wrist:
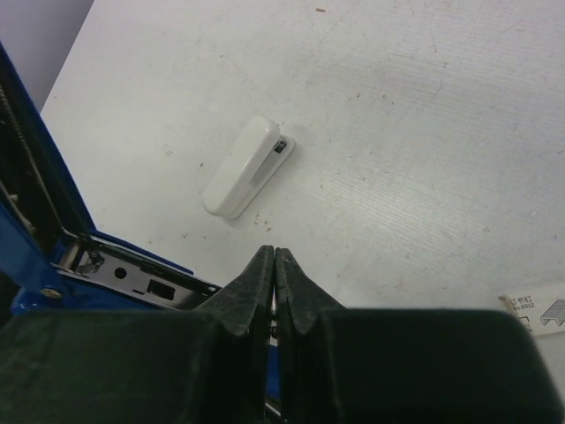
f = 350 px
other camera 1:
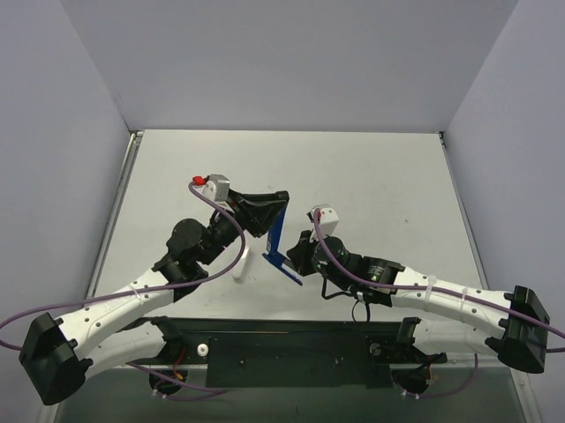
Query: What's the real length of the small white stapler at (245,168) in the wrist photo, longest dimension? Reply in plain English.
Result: Taking its longest dimension, the small white stapler at (245,168) in the wrist photo measures about 0.102 m.
